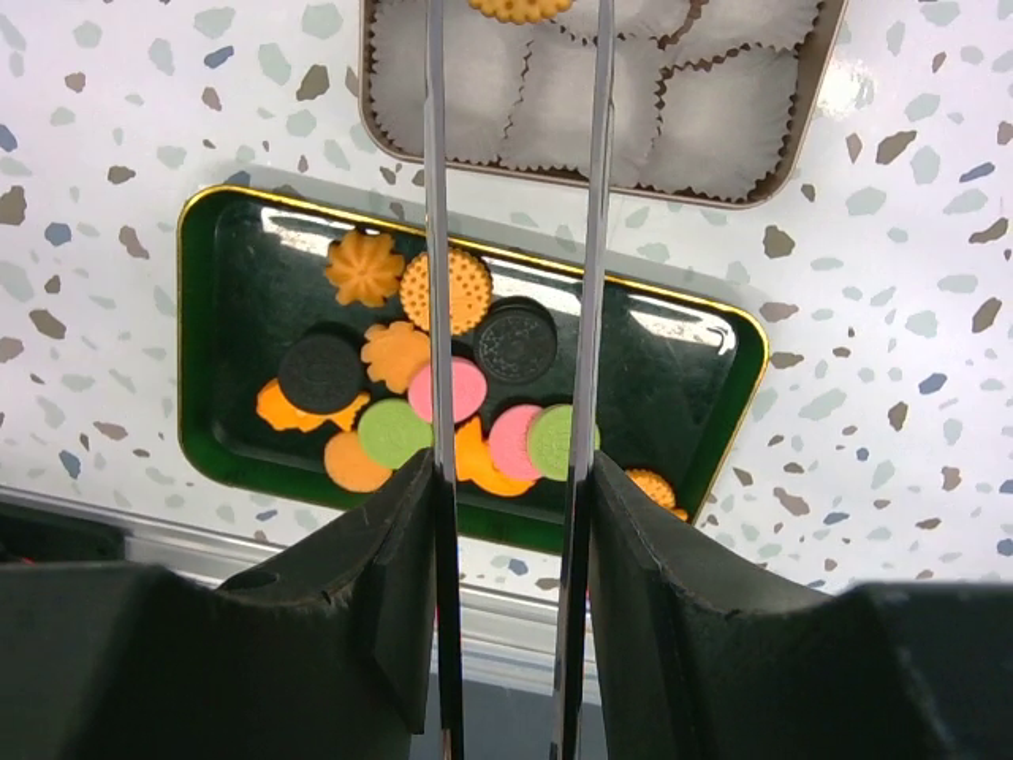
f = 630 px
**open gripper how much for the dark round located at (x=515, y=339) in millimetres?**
44 millimetres.

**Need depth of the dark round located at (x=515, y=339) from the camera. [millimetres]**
338 millimetres.

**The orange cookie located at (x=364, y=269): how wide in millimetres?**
38 millimetres.

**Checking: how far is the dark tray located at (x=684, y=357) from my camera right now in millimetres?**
355 millimetres.

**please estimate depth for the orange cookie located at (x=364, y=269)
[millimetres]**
325 millimetres.

